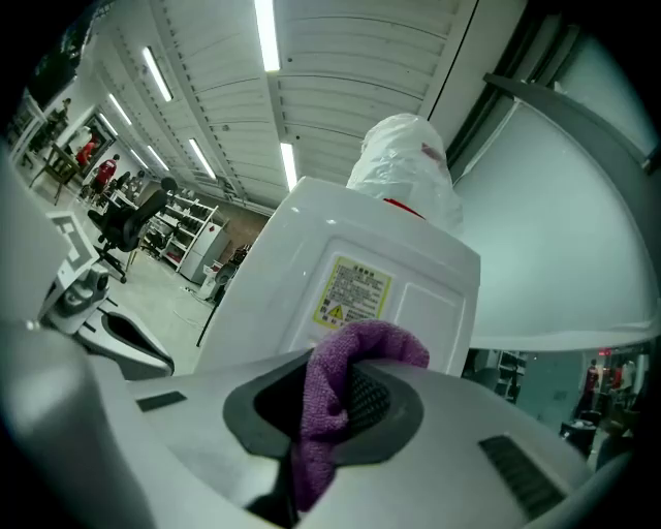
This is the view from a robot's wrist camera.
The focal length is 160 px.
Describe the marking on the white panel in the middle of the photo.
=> It has a yellow-bordered label with dark printed text and a yellow warning triangle.
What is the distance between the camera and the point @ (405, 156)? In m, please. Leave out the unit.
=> 0.255
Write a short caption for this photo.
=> Gripper view in a cluttered workshop
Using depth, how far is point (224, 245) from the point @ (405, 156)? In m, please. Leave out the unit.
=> 4.388
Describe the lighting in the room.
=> Bright overhead strip lights
